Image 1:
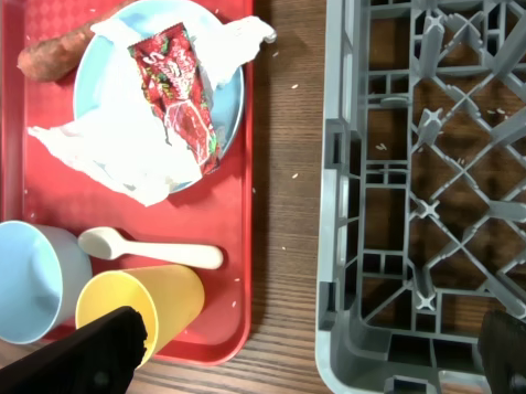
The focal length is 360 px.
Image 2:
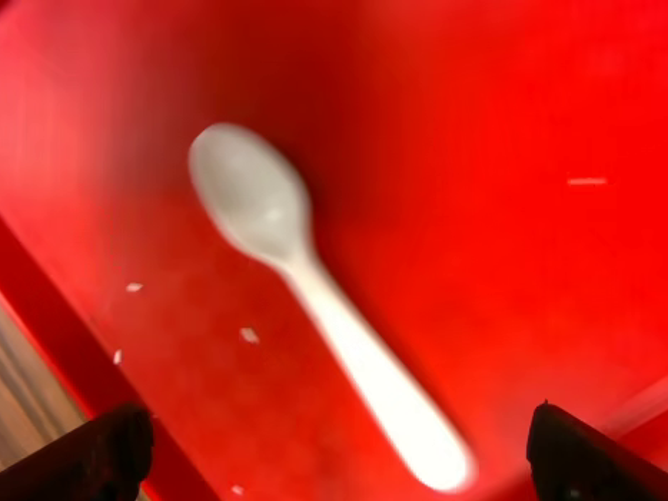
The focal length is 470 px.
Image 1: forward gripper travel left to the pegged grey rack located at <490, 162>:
0.192 m
